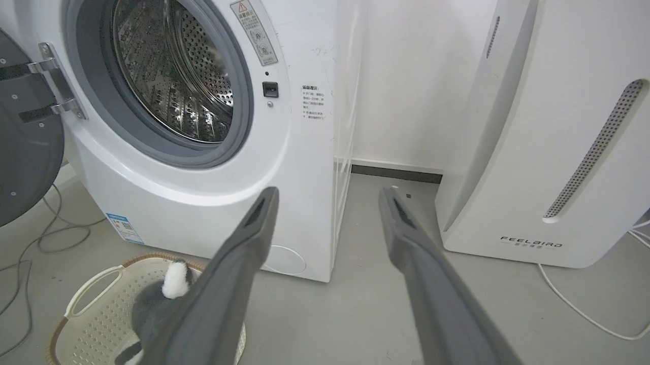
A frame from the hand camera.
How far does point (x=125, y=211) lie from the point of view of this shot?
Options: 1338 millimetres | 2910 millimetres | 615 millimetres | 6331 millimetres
615 millimetres
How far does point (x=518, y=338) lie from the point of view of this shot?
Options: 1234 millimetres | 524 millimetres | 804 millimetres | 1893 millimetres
524 millimetres
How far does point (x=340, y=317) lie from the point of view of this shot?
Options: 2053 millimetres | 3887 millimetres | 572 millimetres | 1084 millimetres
572 millimetres
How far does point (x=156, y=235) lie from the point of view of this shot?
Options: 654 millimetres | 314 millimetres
654 millimetres
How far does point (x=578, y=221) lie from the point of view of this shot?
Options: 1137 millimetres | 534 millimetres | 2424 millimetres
534 millimetres
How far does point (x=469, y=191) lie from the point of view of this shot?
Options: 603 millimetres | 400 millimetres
603 millimetres
